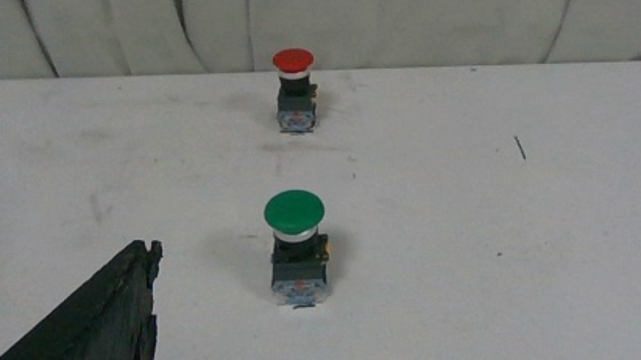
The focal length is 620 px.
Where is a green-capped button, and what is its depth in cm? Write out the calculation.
Pixel: (292, 212)
Endpoints: (264, 212), (323, 212)
Apparent span = 323 - 264 = 59 px
Physical span ~ 3.7 cm
Distance from the camera = focal length * physical span / apparent span = 620 * 3.7 / 59 = 38.9 cm
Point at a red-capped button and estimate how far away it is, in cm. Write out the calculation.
Pixel: (292, 61)
Endpoints: (273, 60), (312, 60)
Apparent span = 312 - 273 = 39 px
Physical span ~ 3.6 cm
Distance from the camera = focal length * physical span / apparent span = 620 * 3.6 / 39 = 57.2 cm
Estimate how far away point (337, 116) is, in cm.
62.5
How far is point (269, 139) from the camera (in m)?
0.593
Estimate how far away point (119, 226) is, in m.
0.494
